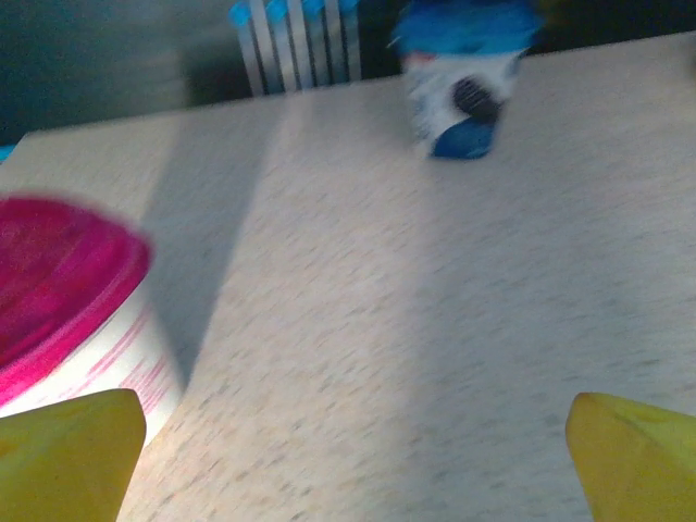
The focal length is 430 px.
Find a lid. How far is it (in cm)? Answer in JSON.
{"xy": [436, 26], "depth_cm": 28.8}
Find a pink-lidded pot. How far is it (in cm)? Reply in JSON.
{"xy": [81, 331], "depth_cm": 13.8}
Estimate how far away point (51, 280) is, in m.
0.143
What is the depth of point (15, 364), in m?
0.127
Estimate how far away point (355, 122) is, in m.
0.416
